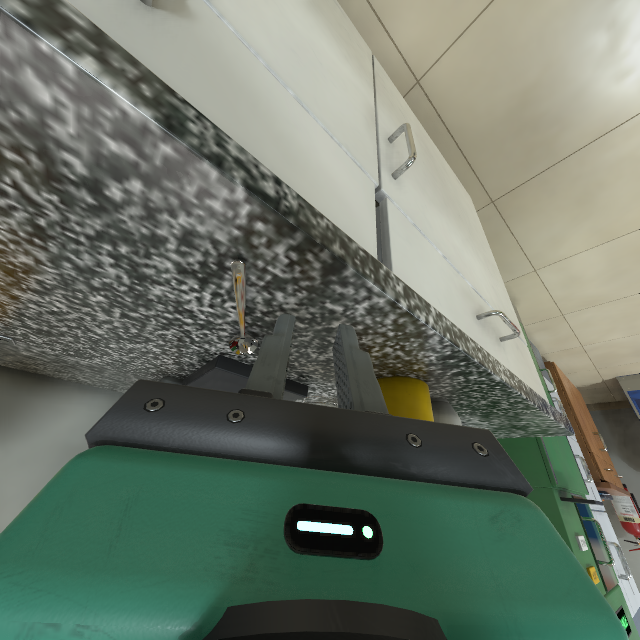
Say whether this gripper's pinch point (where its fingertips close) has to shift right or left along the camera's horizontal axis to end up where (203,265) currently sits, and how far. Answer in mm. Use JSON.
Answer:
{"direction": "left", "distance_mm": 77}

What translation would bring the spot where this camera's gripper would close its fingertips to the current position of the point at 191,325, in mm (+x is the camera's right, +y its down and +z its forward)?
(-124, -3, 87)

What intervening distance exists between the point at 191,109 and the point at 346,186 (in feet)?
0.505

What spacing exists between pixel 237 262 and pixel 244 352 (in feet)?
0.450

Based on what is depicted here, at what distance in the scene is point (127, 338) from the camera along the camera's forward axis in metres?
0.294

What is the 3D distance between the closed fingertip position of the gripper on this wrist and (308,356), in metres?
0.128

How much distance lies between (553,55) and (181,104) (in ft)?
3.466

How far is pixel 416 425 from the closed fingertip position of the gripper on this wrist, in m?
0.096

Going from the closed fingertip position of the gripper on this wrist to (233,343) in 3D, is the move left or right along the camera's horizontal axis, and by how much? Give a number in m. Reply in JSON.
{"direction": "left", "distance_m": 0.085}

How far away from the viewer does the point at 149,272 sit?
187 mm

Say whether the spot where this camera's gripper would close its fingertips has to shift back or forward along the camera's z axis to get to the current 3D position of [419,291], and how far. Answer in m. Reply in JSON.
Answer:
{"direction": "forward", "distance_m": 0.105}

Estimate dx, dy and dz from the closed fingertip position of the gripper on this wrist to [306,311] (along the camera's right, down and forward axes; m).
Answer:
(-0.008, -0.015, 0.046)

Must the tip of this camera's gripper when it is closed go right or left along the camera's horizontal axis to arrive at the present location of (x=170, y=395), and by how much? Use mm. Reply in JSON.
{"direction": "left", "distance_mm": 37}

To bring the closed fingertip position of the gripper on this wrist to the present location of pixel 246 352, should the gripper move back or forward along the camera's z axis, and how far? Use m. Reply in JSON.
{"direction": "forward", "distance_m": 0.112}

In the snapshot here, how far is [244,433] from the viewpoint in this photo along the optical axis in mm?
63

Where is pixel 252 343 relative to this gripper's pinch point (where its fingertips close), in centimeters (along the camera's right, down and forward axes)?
(-6.8, 1.7, 10.2)

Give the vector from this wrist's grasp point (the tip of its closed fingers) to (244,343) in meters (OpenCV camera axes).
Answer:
(-0.077, 0.017, 0.104)

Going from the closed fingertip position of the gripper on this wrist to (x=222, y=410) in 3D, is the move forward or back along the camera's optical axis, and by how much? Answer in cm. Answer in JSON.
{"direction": "back", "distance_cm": 9.6}

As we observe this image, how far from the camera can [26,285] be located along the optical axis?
0.218 m

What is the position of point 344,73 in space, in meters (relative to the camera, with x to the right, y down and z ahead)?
(0.037, -0.375, 0.385)
